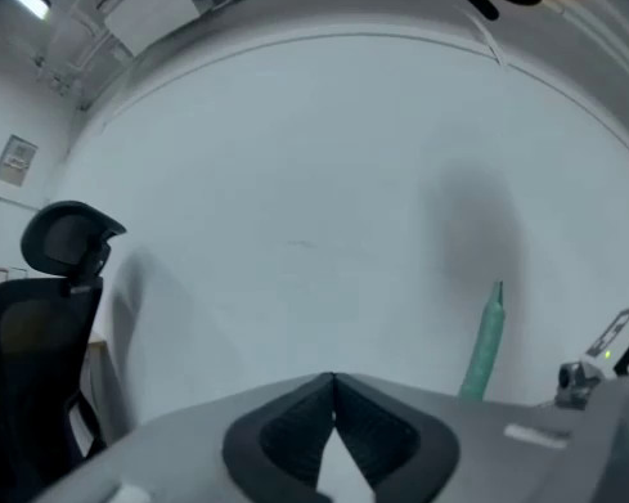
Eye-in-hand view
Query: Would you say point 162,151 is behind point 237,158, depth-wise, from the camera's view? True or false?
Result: true
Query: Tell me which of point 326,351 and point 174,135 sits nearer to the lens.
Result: point 326,351
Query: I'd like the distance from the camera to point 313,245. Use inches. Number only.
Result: 16.2
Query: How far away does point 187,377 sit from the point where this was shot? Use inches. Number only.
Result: 15.8
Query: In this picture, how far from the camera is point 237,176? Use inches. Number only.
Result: 19.7
